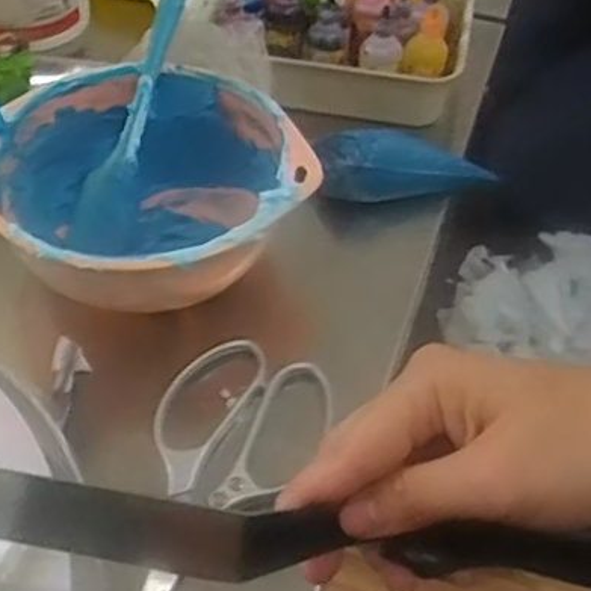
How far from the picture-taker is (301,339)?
0.60 meters

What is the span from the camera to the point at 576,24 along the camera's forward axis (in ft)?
4.80

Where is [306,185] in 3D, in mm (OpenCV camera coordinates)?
(6, -62, 496)

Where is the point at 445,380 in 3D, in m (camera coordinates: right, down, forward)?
(0.042, 0.024, 0.252)

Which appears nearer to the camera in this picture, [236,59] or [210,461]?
[210,461]

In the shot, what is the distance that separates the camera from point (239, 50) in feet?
2.02

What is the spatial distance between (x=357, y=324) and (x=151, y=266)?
0.694ft

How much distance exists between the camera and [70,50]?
0.71 metres

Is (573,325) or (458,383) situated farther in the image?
(573,325)

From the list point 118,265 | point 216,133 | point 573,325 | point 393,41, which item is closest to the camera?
point 118,265

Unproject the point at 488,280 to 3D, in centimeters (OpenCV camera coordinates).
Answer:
(25.3, -2.0, 117.0)

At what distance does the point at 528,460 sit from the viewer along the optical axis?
233mm

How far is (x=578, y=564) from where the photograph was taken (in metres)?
0.28

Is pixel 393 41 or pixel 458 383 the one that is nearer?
pixel 458 383

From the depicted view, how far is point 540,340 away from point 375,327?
54.6 cm

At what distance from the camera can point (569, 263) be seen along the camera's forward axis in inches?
44.66

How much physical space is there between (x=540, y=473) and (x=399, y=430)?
4.0 centimetres

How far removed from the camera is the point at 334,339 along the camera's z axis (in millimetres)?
613

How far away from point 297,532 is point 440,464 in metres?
0.05

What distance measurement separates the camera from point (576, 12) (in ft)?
4.74

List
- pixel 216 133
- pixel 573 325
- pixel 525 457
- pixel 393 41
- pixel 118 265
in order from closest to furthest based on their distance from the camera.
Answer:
1. pixel 525 457
2. pixel 118 265
3. pixel 216 133
4. pixel 393 41
5. pixel 573 325

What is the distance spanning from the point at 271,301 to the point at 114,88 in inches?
6.97

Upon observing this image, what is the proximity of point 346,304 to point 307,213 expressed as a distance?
0.07m
